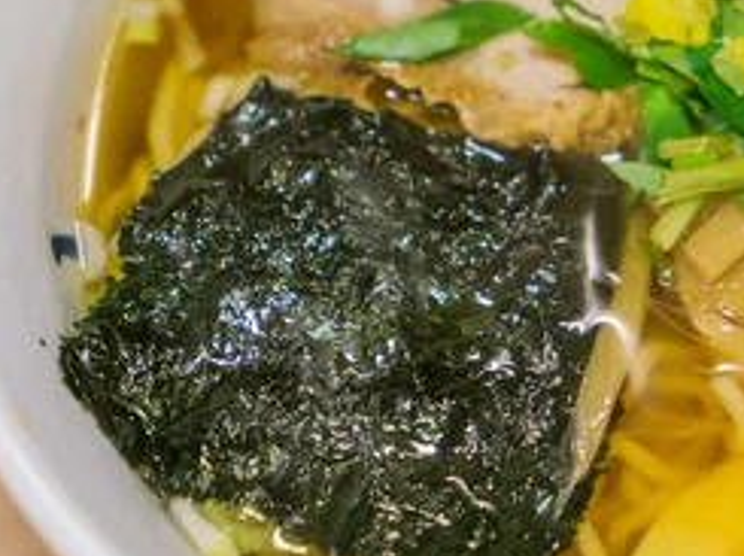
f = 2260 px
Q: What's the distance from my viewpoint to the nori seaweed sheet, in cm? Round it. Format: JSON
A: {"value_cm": 22}
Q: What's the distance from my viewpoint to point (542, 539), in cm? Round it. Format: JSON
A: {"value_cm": 22}
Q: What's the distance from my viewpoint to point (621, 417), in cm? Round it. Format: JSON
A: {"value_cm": 23}
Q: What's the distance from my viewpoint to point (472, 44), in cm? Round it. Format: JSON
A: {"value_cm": 25}
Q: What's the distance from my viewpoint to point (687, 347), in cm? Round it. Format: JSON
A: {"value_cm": 24}
